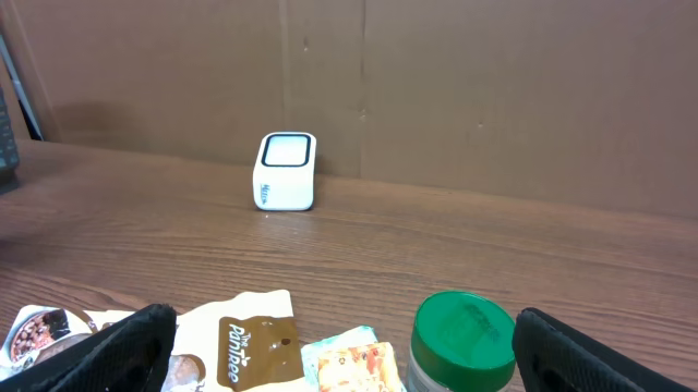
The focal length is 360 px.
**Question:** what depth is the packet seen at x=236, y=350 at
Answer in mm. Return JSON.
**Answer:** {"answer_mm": 278}

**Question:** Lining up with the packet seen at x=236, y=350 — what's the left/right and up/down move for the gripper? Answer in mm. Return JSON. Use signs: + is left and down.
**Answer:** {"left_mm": 88, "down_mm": 156}

